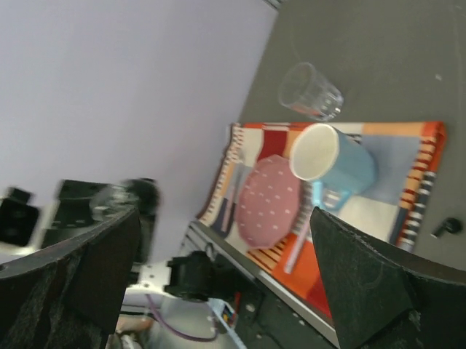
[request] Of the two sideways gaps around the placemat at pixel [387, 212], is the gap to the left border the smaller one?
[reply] no
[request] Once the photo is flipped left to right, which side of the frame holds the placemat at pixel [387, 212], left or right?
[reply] left
